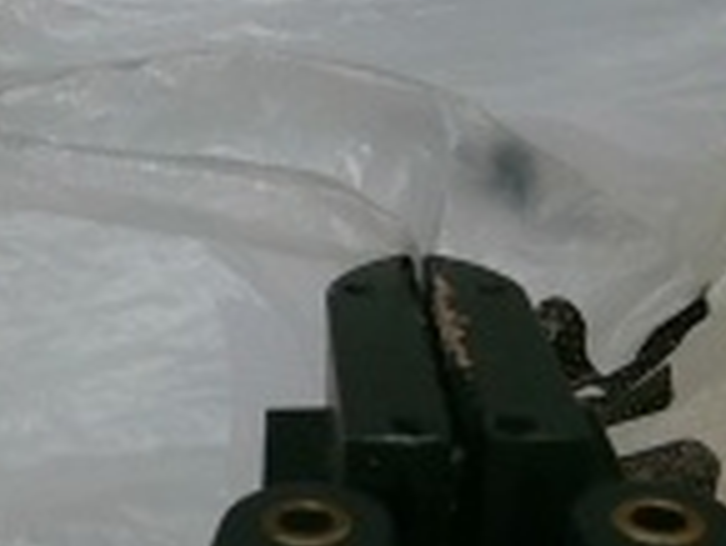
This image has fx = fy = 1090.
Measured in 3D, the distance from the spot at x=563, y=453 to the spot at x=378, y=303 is 3.2 centimeters.
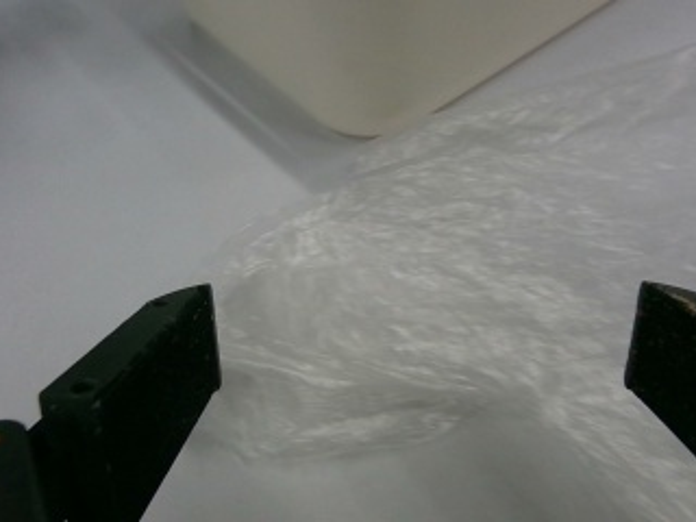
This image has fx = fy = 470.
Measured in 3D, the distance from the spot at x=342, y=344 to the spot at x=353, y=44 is 10.1 centimeters.
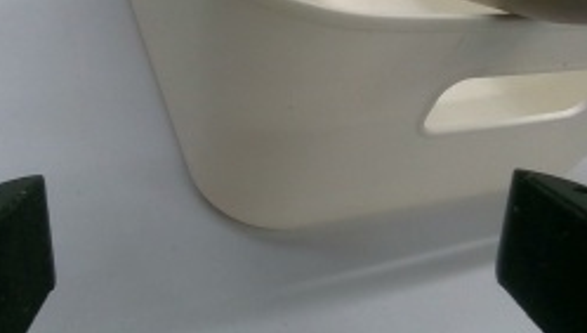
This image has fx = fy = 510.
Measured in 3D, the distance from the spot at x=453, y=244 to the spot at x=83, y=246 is 14.0 centimeters.
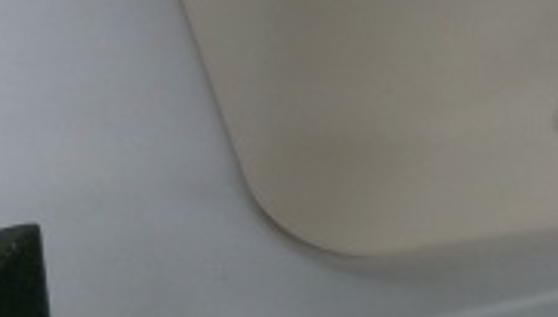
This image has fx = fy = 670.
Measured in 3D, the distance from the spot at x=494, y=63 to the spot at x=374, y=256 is 7.5 centimeters.
